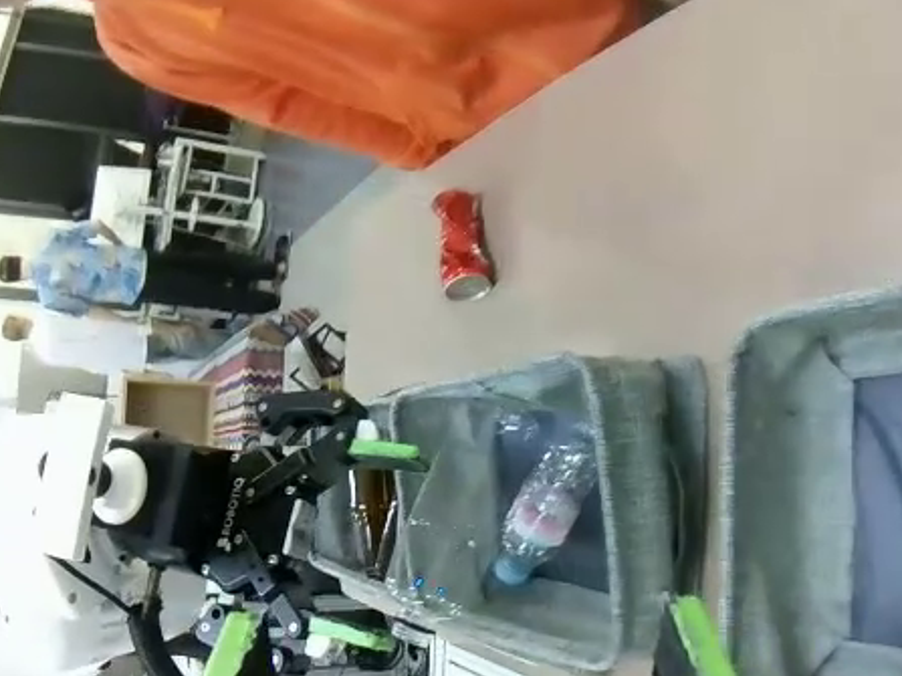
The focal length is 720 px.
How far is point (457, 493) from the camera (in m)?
0.721
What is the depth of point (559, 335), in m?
0.663
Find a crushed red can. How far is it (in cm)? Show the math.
Location: (467, 267)
Edge pixels: (454, 191), (472, 298)
Size in the image = √((472 - 454)² + (298 - 191)²) = 109 px
Real size ≈ 12.4 cm
Depth = focal length · real size / size in the image = 720 · 12.4 / 109 = 81.9 cm
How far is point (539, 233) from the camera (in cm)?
69.7
